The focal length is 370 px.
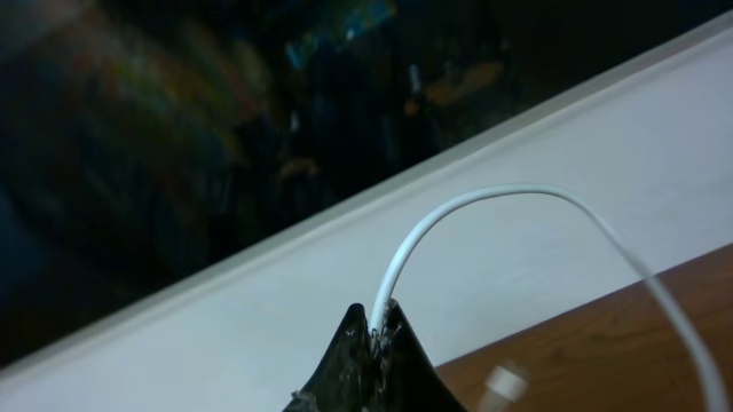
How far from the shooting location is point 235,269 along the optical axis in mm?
639

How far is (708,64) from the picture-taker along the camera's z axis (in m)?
0.552

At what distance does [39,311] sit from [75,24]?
547mm

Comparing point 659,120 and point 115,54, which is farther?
point 115,54

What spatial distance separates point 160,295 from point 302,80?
0.486m

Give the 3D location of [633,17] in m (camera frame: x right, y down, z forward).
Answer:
(0.502, -0.346, 0.681)

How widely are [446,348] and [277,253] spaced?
1.211 feet

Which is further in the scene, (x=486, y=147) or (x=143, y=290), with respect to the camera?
(x=143, y=290)

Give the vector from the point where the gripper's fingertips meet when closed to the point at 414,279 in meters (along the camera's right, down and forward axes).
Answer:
(0.090, 0.098, 0.559)

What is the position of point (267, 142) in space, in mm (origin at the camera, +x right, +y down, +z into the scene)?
(-188, -122, 732)

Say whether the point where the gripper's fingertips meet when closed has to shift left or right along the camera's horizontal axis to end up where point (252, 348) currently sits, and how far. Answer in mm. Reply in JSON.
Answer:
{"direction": "left", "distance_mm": 206}

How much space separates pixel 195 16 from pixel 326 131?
0.299m

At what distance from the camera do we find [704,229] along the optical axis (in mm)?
645

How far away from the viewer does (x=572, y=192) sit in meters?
0.611

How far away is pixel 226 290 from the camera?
64.6 centimetres

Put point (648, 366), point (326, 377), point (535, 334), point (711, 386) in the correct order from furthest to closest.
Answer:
point (535, 334) → point (648, 366) → point (711, 386) → point (326, 377)

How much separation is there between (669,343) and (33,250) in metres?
1.126

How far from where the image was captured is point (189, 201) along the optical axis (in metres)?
0.716

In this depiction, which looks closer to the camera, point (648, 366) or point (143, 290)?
point (648, 366)

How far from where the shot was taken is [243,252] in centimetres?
67.8

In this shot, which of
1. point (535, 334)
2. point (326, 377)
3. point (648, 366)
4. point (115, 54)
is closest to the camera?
point (326, 377)

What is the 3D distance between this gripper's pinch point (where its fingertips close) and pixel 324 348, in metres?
0.652

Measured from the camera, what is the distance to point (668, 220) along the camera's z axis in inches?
25.03

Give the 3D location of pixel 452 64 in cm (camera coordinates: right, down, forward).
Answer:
(17.8, -27.7, 73.5)

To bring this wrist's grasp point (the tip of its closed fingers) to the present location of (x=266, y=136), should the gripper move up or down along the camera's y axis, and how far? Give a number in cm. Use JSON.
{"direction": "up", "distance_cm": 16.8}

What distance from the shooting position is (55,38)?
621mm

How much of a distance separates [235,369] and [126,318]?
8.73 inches
